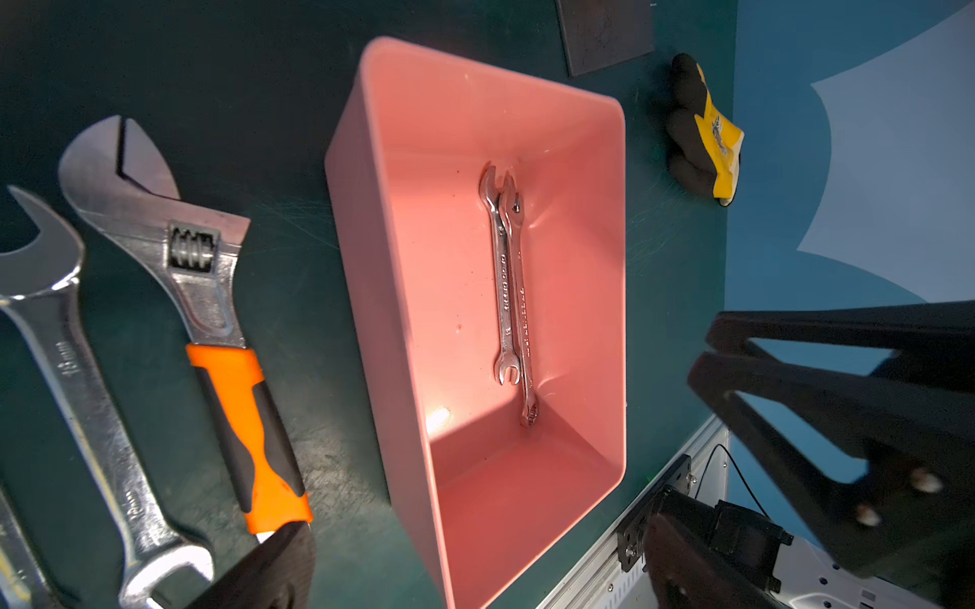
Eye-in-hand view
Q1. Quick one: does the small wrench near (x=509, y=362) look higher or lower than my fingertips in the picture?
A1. higher

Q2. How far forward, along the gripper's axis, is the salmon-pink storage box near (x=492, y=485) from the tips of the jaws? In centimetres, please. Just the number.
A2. 10.9

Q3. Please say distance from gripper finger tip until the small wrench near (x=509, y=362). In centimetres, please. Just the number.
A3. 18.0

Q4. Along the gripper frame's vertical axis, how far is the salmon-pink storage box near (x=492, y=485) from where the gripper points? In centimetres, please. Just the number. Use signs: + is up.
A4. -12.7

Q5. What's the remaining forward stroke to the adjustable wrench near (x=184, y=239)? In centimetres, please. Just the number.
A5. 7.7

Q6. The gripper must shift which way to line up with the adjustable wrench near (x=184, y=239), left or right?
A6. left

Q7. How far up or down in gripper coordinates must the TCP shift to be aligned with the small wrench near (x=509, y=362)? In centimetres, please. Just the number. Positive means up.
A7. -6.6

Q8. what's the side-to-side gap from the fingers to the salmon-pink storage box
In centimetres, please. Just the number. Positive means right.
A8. 0.7

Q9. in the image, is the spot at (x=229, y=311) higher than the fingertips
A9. yes

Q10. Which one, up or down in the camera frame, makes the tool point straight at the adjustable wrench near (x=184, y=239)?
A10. up

